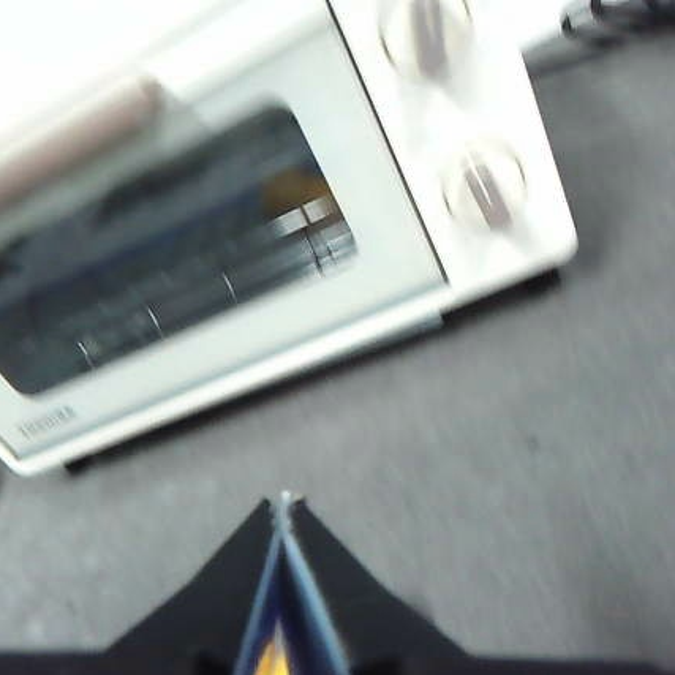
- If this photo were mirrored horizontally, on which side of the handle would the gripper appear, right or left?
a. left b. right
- a.
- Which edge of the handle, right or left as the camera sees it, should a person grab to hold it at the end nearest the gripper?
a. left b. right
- b.
